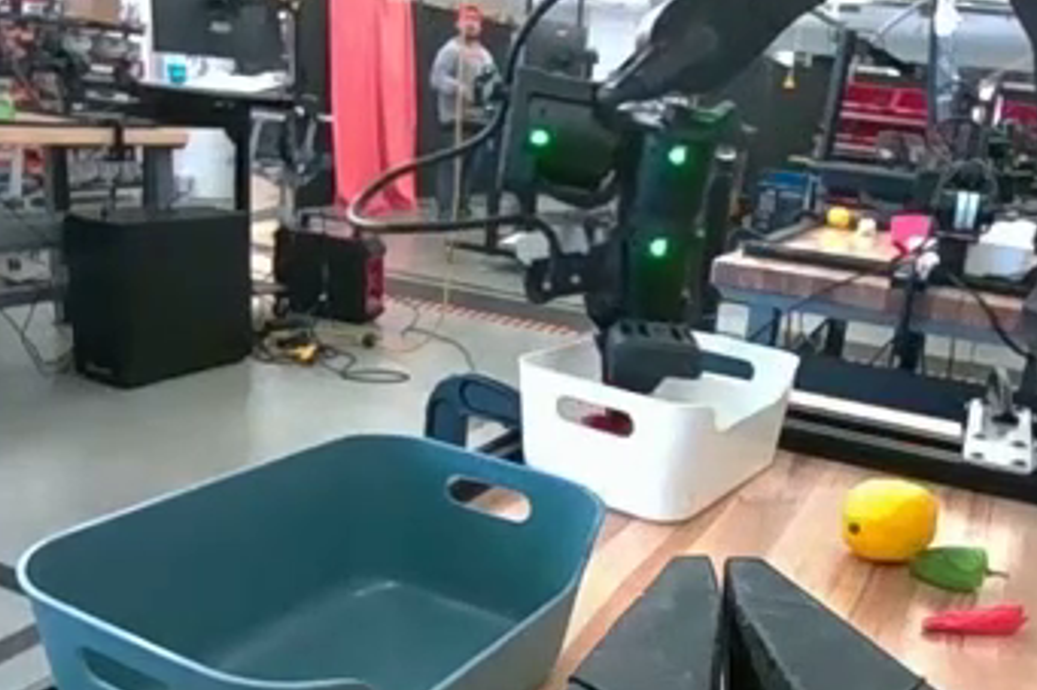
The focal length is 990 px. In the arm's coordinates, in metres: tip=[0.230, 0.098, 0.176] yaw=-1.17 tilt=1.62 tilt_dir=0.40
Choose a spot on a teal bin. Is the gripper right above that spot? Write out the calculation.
Teal bin: pixel (302, 621)
Where the gripper would land: below the picture
Offset right in the picture ≈ -0.150 m
Offset up in the picture ≈ 0.309 m
Picture right, in the arm's axes = (cos(yaw), sin(yaw)) = (cos(-1.17), sin(-1.17)) = (0.390, -0.921)
Picture up, in the arm's axes = (-sin(yaw), cos(yaw)) = (0.921, 0.390)
Move = offset right × picture right + offset up × picture up = -0.150 × (0.390, -0.921) + 0.309 × (0.921, 0.390) = (0.226, 0.259) m
Target = tip + move = (0.230, 0.098) + (0.226, 0.259) = (0.456, 0.357) m
Distance to move = √(0.226² + 0.259²) = 0.344 m
Lined up (within 0.02 m)? 0.344 ≥ 0.02, so no
